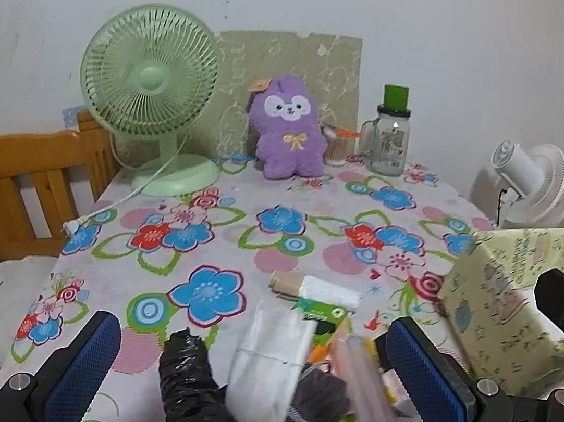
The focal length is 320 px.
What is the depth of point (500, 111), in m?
0.70
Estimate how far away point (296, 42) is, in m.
0.61
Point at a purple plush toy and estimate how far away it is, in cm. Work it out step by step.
Position in the image: (284, 111)
Opposite edges: (259, 134), (318, 122)
Apparent span = √((318 - 259)² + (134 - 122)²) = 60 px
True span ≈ 11.9 cm
Distance from the camera = focal length × true span / apparent span = 320 × 11.9 / 60 = 63.5 cm
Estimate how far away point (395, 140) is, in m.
0.58
